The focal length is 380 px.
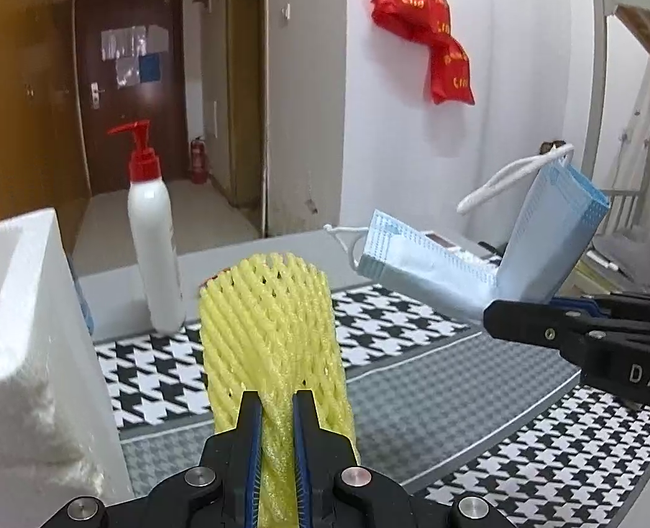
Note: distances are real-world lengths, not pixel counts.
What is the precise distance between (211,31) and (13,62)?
6.479 ft

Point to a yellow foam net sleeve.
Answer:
(273, 337)

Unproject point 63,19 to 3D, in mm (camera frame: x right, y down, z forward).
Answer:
(-1973, -2068, 2070)

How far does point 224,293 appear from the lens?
0.522 ft

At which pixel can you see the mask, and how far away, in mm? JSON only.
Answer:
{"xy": [509, 256], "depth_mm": 184}

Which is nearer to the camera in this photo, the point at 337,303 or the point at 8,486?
the point at 8,486

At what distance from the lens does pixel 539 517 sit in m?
0.19

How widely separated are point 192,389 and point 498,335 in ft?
0.76

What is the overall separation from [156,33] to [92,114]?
981 mm

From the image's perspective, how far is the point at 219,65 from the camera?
2.62m

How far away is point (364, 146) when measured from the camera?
1.41 m

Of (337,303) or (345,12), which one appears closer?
(337,303)

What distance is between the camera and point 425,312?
1.345 ft

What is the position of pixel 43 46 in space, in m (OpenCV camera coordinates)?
(-1.598, -1.377, 1.549)

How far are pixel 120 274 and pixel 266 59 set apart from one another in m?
1.79

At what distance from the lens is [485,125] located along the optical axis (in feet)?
5.42

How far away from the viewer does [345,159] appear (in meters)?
1.40

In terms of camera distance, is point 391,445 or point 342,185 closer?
point 391,445

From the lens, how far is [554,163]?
0.14 metres
